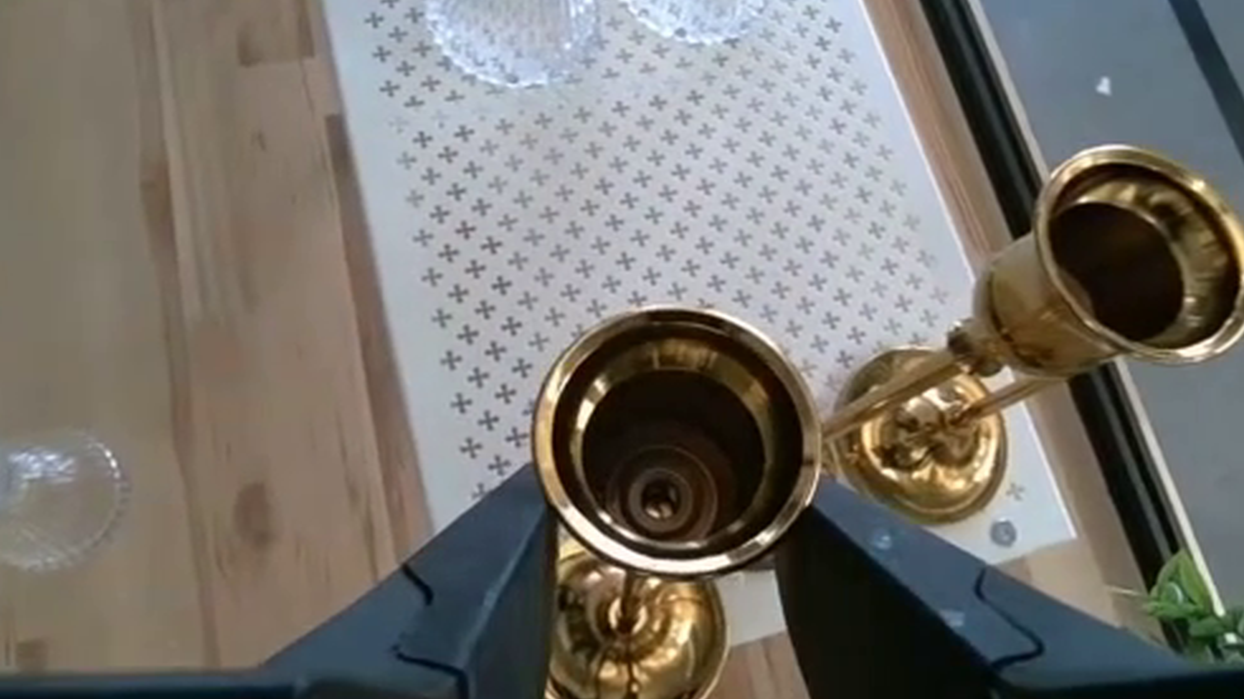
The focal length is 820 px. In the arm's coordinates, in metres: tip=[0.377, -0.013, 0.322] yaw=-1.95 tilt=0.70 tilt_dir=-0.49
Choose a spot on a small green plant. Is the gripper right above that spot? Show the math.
Small green plant: at (1230, 634)
Spot straight below the gripper: (669, 499)
Error right in the image ≈ 0.300 m
Error up in the image ≈ -0.017 m
Image right, in the arm's axes = (cos(yaw), sin(yaw)) = (cos(-1.95), sin(-1.95)) = (-0.370, -0.929)
Image up, in the arm's axes = (-sin(yaw), cos(yaw)) = (0.929, -0.370)
Move = error right × image right + error up × image up = 0.300 × (-0.370, -0.929) + (-0.017) × (0.929, -0.370) = (-0.127, -0.272) m
New position = tip + move = (0.377, -0.013) + (-0.127, -0.272) = (0.250, -0.285) m
Distance to move = √((-0.127)² + (-0.272)²) = 0.300 m
Lined up (within 0.02 m)? 0.300 ≥ 0.02, so no
